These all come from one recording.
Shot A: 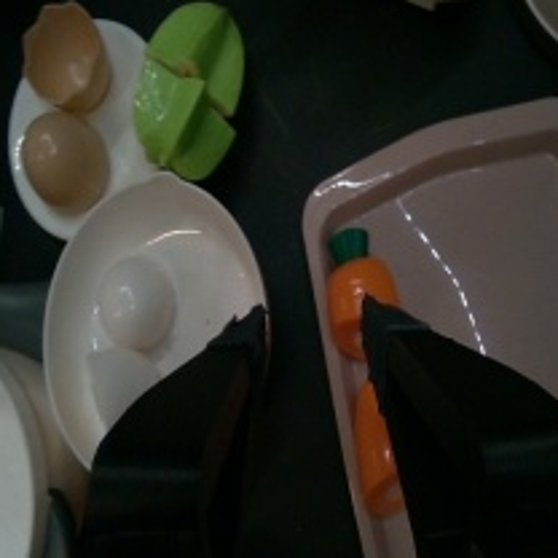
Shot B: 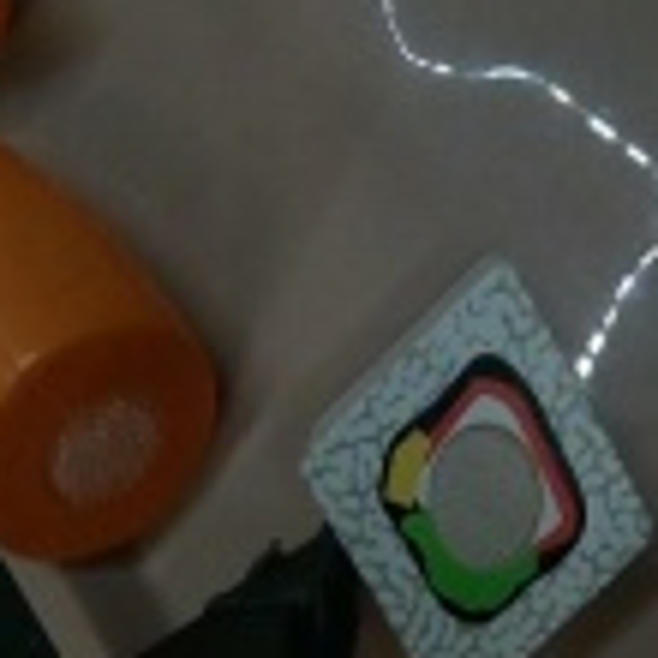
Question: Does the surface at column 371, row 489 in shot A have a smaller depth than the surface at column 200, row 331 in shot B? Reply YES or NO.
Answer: NO.

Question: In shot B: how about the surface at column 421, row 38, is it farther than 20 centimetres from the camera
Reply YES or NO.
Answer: NO.

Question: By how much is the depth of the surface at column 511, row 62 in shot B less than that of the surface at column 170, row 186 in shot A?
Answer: 8.0 centimetres.

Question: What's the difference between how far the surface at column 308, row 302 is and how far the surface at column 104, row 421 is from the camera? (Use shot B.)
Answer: 2.3 centimetres.

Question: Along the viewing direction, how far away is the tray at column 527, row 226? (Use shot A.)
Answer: 22.4 centimetres.

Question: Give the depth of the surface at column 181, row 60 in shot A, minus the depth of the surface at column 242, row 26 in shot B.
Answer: 6.5 centimetres.

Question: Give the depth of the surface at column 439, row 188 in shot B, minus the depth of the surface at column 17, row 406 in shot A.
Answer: -5.2 centimetres.

